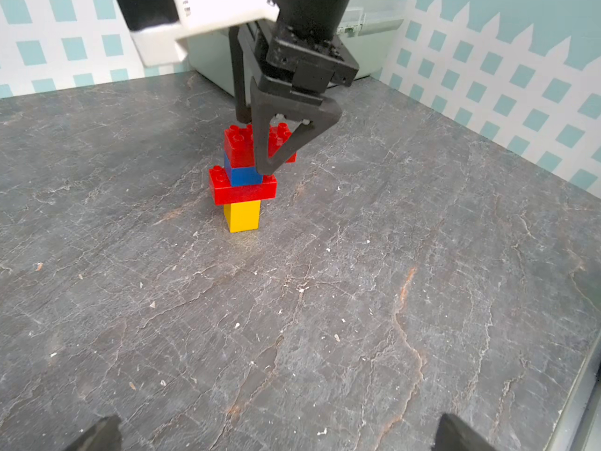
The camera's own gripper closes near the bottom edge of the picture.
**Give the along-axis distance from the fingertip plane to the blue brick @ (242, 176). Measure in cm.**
About 23.8 cm.

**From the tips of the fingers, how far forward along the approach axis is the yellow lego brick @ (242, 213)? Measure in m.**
About 0.253 m.

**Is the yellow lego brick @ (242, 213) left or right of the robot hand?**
Left.

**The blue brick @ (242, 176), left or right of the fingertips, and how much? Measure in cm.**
Left 3.0 cm.

